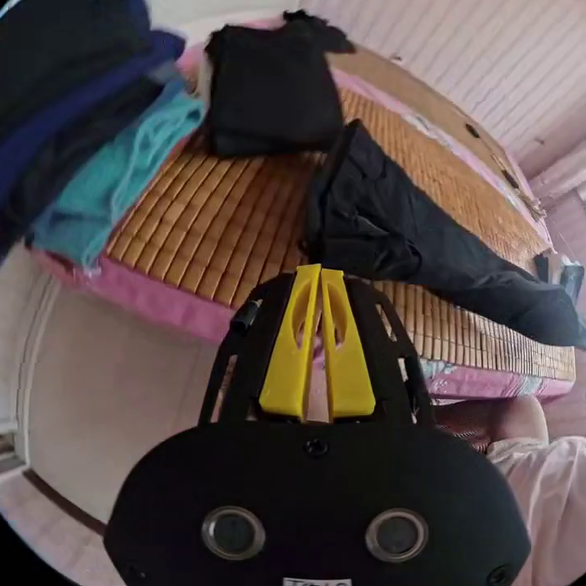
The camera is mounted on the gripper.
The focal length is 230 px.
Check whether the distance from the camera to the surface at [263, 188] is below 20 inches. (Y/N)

Y.

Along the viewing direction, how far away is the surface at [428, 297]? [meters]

Approximately 0.414 meters.

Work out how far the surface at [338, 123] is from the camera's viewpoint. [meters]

Approximately 0.361 meters.

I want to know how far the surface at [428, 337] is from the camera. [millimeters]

Approximately 383 millimeters.

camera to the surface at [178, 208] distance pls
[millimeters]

Approximately 330 millimeters.

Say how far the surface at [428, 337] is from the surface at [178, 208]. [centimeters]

Approximately 49.1 centimeters.

